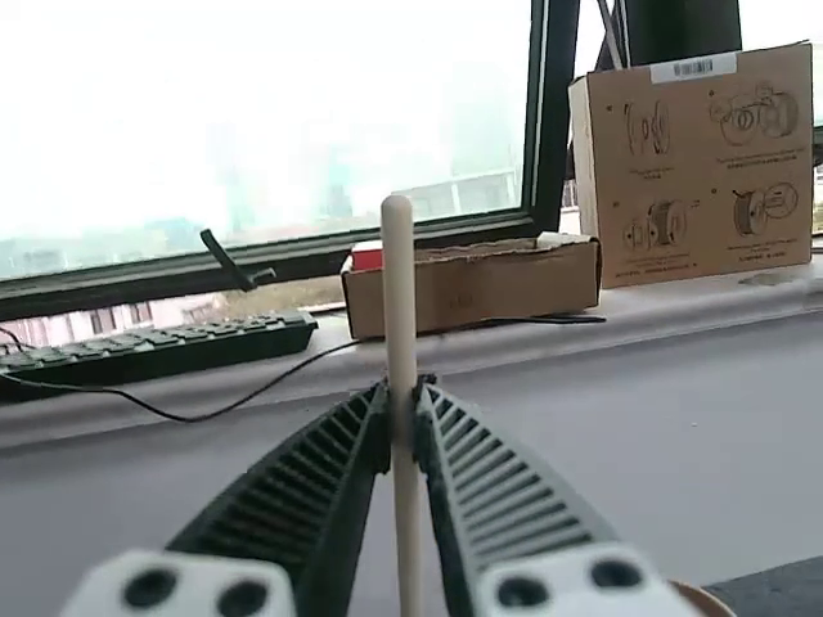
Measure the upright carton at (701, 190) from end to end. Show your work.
True span ~ 17.8 cm
Edges: (686, 60), (712, 274)
Span in pixels = sqrt((712 - 686)**2 + (274 - 60)**2) = 216 px
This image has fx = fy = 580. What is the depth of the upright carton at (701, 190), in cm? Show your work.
Distance = focal length * true span / span in pixels = 580 * 17.8 / 216 = 47.8 cm
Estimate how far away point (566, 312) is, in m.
0.421
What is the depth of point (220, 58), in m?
0.699
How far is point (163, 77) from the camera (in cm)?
69.5
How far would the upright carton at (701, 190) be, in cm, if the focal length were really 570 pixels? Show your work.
Distance = focal length * true span / span in pixels = 570 * 17.8 / 216 = 47.0 cm
